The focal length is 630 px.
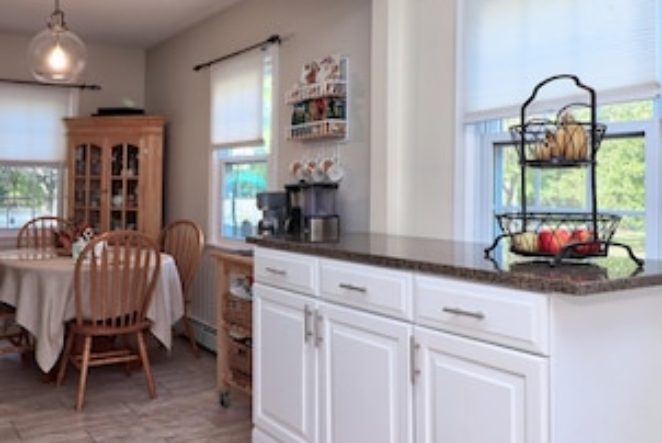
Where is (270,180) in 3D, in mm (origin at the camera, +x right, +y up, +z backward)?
(-414, 270, -4091)

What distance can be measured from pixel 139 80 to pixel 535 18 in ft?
13.7

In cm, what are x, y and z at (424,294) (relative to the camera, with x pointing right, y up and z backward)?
(27, -22, -198)

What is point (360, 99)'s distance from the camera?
3.41 m

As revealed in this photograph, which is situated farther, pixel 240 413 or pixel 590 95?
pixel 240 413

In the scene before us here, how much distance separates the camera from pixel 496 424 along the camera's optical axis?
176cm

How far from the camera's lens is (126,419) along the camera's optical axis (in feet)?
10.4

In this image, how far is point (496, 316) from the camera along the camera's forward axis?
1752 mm

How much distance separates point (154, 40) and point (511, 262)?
4.36m

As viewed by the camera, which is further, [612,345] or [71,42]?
[71,42]

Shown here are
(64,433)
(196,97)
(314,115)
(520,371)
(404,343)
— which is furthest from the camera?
(196,97)

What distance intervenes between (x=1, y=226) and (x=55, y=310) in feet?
7.37

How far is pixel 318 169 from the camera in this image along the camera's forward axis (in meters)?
3.62

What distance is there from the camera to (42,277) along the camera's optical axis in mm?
3364

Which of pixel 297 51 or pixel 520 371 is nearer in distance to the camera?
pixel 520 371

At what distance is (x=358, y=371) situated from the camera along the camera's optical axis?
2.22 m

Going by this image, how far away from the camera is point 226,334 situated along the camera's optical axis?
340 cm

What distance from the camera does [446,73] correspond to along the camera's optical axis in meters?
2.92

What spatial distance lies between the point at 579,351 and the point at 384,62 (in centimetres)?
184

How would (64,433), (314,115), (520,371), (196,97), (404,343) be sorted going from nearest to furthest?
(520,371), (404,343), (64,433), (314,115), (196,97)

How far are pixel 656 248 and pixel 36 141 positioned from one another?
4.76m

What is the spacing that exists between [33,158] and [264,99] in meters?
2.42

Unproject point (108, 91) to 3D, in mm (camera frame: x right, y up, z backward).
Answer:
(-2071, 1209, -5550)
